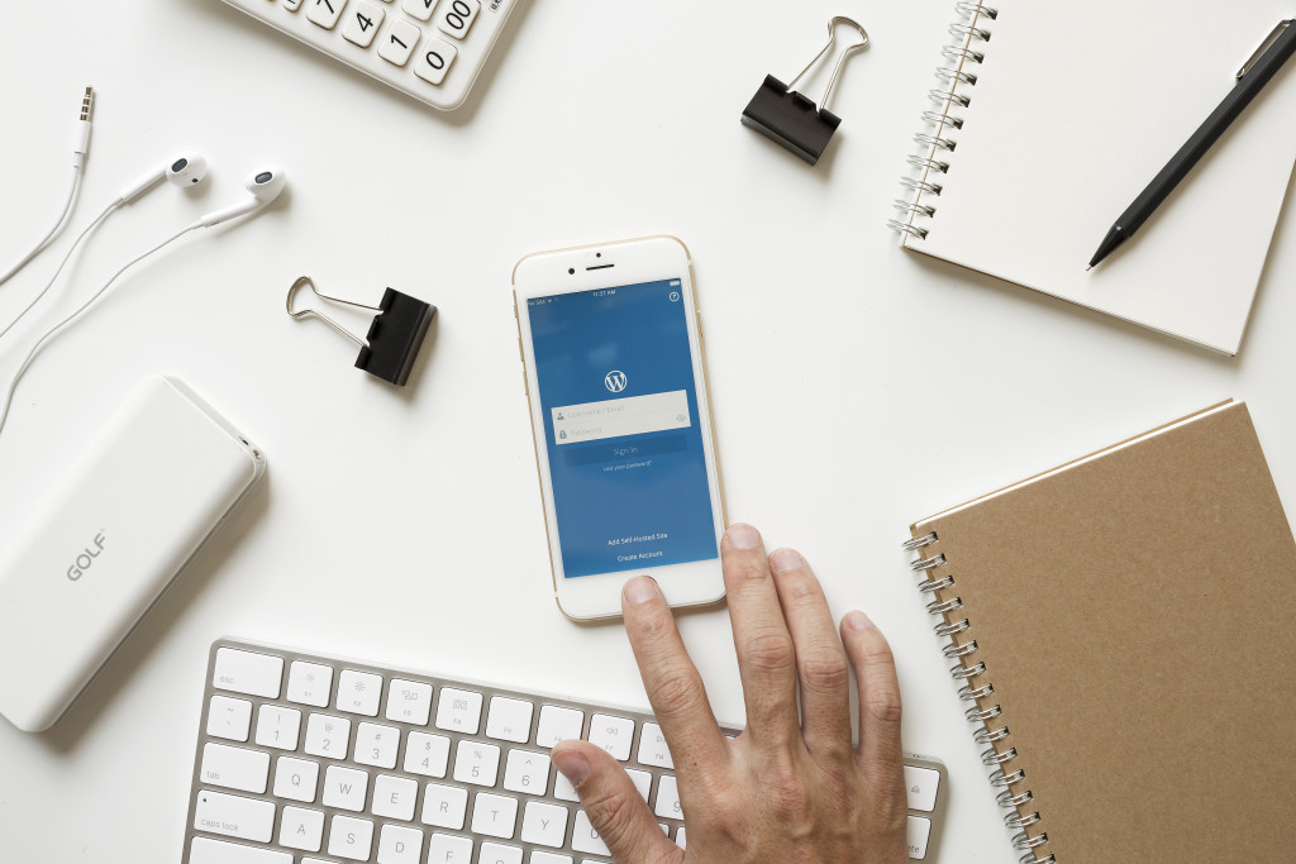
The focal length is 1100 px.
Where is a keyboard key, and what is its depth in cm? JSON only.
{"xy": [234, 816], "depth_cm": 40.8}
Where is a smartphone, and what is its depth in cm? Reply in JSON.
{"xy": [619, 424], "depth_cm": 40.8}
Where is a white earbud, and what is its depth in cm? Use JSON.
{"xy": [260, 197], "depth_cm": 40.5}
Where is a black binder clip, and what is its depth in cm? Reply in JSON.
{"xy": [797, 108], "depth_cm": 40.0}
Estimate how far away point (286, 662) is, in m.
0.41
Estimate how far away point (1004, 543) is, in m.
0.40
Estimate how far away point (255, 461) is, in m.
0.41
